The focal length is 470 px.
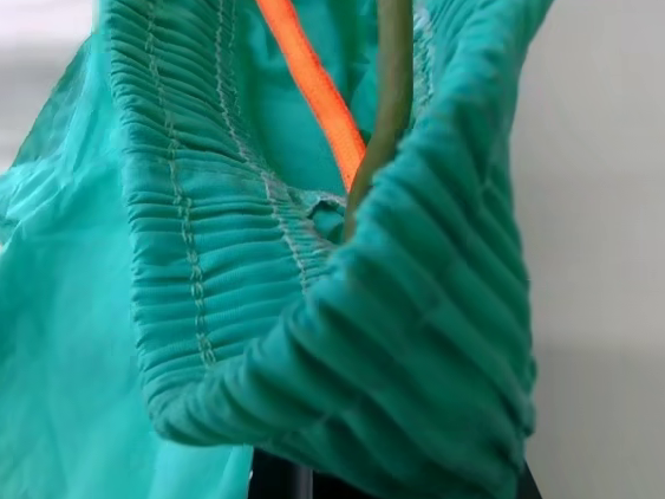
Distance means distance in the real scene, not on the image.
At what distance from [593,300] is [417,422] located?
17.7 centimetres

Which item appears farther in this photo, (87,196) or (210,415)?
(87,196)

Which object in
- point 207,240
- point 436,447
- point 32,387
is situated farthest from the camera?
point 32,387

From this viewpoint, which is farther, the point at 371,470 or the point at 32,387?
the point at 32,387

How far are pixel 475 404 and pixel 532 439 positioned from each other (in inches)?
5.80

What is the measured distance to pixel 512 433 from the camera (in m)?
0.066

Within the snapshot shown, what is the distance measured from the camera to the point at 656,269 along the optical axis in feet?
0.685

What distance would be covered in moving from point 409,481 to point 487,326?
0.079 feet

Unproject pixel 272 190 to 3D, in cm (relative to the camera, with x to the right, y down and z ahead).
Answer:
(-1.4, -1.3, 10.9)

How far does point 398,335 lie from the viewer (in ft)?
0.197

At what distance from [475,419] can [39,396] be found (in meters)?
0.165

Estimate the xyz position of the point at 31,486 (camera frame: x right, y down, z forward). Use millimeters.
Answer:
(-104, 82, 152)

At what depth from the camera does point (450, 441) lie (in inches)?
2.49

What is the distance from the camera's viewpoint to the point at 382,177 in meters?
0.063

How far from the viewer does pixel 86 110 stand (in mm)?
199

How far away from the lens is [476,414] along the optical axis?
64 millimetres

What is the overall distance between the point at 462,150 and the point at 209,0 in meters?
0.116

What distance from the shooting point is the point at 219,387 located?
67 millimetres

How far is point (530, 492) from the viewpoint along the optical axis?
6.4cm

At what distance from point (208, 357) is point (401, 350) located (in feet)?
0.116

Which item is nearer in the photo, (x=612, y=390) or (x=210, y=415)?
(x=210, y=415)

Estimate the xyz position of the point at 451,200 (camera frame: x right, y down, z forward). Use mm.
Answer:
(16, -6, 62)

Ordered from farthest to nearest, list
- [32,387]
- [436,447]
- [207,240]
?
[32,387]
[207,240]
[436,447]
